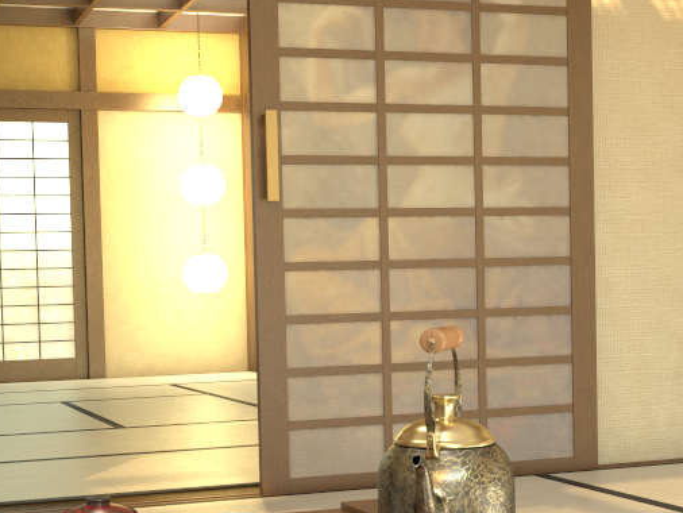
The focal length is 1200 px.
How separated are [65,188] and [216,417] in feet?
12.9

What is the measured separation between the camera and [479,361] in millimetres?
4343

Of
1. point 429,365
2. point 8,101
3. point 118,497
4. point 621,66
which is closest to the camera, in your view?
point 429,365

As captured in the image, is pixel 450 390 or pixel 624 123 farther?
pixel 624 123

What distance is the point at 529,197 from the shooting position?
14.6 feet

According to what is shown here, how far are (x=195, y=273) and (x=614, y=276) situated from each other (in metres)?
5.26

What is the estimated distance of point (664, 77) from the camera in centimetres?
482

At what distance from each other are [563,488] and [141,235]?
6470mm

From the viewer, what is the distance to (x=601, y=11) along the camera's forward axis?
471cm

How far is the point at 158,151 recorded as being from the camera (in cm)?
1008

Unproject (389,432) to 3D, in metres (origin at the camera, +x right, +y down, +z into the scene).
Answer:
(0.17, 0.62, 4.19)

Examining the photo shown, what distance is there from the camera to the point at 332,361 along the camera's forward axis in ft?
13.5

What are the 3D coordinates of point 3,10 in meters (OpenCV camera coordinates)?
(-2.71, -1.98, 9.53)

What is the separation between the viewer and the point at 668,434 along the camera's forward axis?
15.7 ft

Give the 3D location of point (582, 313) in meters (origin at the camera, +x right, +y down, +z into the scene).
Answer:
(0.88, 0.21, 4.51)

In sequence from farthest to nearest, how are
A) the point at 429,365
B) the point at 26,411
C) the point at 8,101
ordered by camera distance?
the point at 8,101 → the point at 26,411 → the point at 429,365

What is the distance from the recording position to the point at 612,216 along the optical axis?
4.71 meters

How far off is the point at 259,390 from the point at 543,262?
118 cm

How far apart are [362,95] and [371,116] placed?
81 mm

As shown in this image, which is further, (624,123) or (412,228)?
(624,123)

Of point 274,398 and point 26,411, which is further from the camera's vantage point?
point 26,411

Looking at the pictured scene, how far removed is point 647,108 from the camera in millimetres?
4784

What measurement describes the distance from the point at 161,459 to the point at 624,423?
184cm
